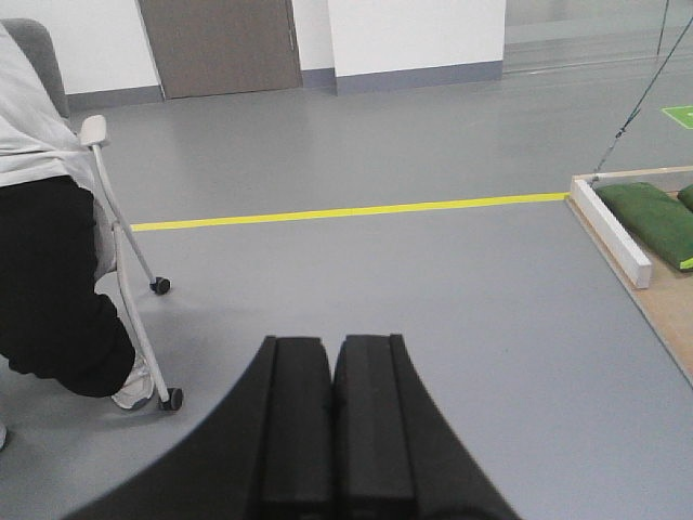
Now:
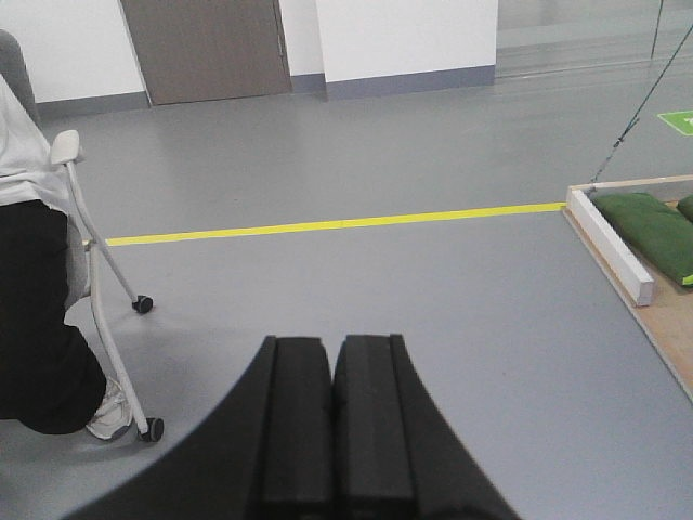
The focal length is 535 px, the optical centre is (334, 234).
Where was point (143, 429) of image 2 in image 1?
[164, 397]
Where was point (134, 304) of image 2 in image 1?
[153, 286]
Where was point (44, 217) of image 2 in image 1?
[74, 192]
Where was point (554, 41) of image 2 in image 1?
[562, 37]
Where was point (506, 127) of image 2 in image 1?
[512, 120]
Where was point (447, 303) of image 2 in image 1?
[453, 286]
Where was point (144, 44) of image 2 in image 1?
[159, 39]
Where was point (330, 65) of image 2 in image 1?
[341, 60]
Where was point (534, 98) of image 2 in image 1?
[541, 92]
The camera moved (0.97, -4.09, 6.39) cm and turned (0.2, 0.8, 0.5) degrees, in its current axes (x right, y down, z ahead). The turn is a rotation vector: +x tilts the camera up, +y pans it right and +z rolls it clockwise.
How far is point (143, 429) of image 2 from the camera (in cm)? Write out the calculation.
In image 1: (164, 397)
Lens distortion: small
Corrected for the turn = (164, 397) rotated by (-0.2, -0.8, -0.5) degrees = (157, 401)
Parallax in y = 401 - 429 = -28 px
Pixels from centre = 401 - 234 = 167 px
Depth = (focal length * move down - pixels from centre * move ahead) / parallax = (535 * (-4.09) - 167 * 6.39) / (-28) = (-2188.15 - 1067.13) / (-28) = -3255.28 / (-28) = 116.3 cm
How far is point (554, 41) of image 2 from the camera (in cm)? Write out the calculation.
In image 1: (562, 37)
Lens distortion: small
Corrected for the turn = (562, 37) rotated by (-0.2, -0.8, -0.5) degrees = (551, 38)
Parallax in x = 551 - 554 = -3 px, too small to triangulate
Estimated depth ≈ 304.6 cm
